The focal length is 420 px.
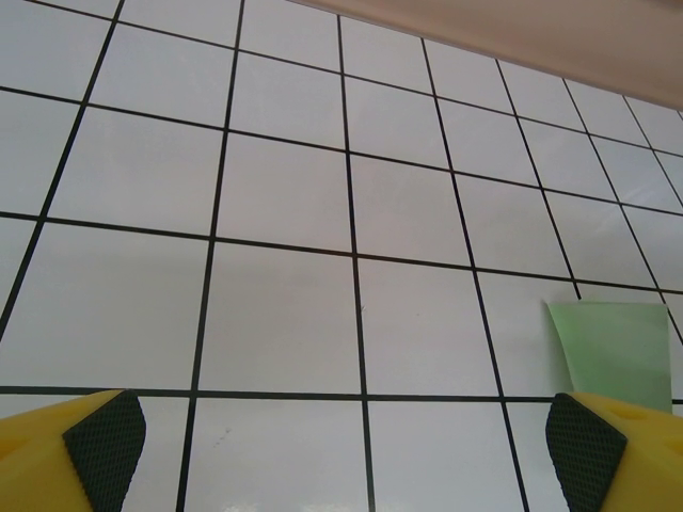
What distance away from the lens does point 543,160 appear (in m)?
0.433

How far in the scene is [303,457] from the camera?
0.231m

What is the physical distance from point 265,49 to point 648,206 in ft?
1.407

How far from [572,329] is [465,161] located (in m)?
0.173

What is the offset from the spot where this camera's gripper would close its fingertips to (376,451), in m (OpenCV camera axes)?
(0.020, 0.078, 0.150)

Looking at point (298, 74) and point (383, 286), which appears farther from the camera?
point (298, 74)

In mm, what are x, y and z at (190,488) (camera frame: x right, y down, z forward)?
(-74, 114, 209)

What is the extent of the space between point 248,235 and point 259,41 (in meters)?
0.214

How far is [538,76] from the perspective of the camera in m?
0.515

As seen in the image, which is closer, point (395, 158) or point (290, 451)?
point (290, 451)

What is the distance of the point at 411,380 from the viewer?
0.892ft

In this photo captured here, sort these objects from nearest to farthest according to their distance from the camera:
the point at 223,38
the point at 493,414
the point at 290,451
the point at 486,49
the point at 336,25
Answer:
1. the point at 290,451
2. the point at 493,414
3. the point at 223,38
4. the point at 336,25
5. the point at 486,49

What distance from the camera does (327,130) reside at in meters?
0.360

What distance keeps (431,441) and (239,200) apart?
204 mm

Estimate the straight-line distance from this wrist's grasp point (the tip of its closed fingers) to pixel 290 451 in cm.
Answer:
15.7

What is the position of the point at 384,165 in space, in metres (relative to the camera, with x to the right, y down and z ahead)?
(0.038, -0.079, 0.359)

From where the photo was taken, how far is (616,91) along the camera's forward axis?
58.2 cm

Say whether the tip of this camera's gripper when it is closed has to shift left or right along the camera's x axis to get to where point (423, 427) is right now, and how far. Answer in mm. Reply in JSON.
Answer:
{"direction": "right", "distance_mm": 50}

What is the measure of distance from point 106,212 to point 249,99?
152 mm

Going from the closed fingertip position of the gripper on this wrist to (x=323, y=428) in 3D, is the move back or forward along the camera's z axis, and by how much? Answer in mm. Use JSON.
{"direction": "forward", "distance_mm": 148}

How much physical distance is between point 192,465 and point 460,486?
0.153m

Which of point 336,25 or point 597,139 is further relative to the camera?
point 597,139

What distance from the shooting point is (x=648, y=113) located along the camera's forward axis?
557mm

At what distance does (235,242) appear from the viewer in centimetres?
28.2

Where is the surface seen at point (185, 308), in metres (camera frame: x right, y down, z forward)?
(-0.092, 0.030, 0.251)

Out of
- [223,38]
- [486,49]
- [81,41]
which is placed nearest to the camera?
[81,41]

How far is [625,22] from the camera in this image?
51.5 cm
